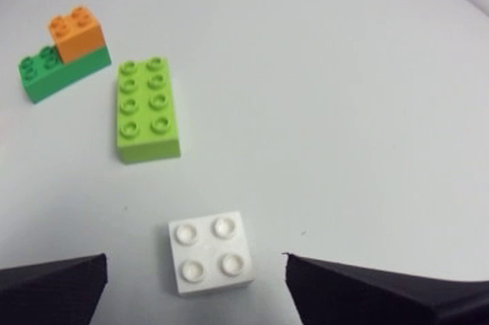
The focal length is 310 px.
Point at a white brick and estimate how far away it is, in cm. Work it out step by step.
Location: (210, 252)
Edge pixels: (173, 258), (248, 246)
Apparent size = √((248 − 173)² + (258 − 246)²) = 76 px
Physical size ≈ 3.2 cm
Distance = focal length × physical size / apparent size = 310 × 3.2 / 76 = 13.1 cm
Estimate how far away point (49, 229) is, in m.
0.150
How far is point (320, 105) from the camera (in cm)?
18.4
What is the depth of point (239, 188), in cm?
15.9
